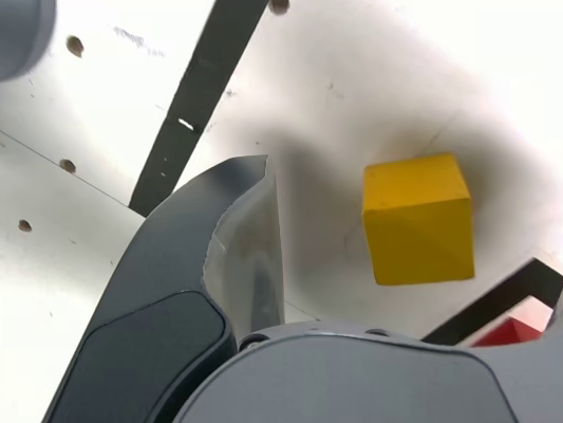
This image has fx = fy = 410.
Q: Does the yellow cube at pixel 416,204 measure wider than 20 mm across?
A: Yes.
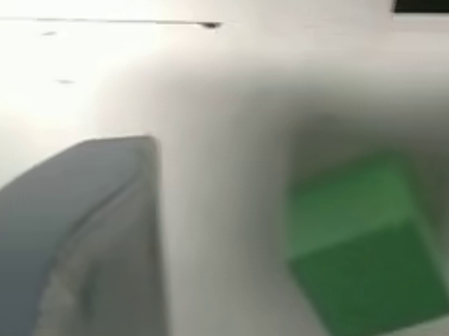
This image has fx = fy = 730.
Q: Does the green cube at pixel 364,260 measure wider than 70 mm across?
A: No.
